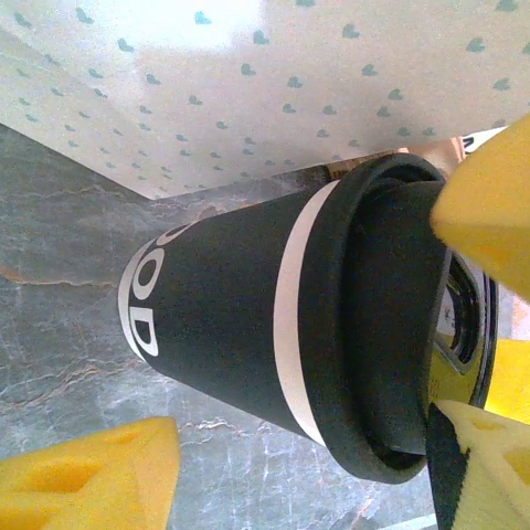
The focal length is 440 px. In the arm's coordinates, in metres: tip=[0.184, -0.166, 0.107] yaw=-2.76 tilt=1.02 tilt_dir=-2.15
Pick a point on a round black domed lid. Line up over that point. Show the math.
Round black domed lid: at (390, 320)
Spot straight below the gripper: (299, 426)
Gap right in the picture: about 0.007 m
Gap up in the picture: about 0.023 m
Picture right, in the arm's axes = (cos(yaw), sin(yaw)) = (cos(-2.76), sin(-2.76)) = (-0.928, -0.372)
Picture up, in the arm's axes = (-sin(yaw), cos(yaw)) = (0.372, -0.928)
Move = gap right * picture right + gap up * picture up = 0.007 * (-0.928, -0.372) + 0.023 * (0.372, -0.928) = (0.002, -0.024) m
Goal = tip + move = (0.184, -0.166) + (0.002, -0.024) = (0.186, -0.190) m
Distance to move = sqrt(0.002^2 + (-0.024)^2) = 0.024 m
Lined up before the move (within 0.02 m)? 0.024 >= 0.02, so no
